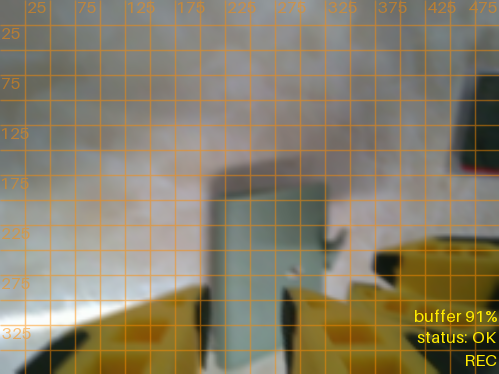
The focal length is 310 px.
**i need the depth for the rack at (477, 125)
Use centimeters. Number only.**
30.4

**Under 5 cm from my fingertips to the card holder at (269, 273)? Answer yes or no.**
No

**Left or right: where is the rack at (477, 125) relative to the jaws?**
right

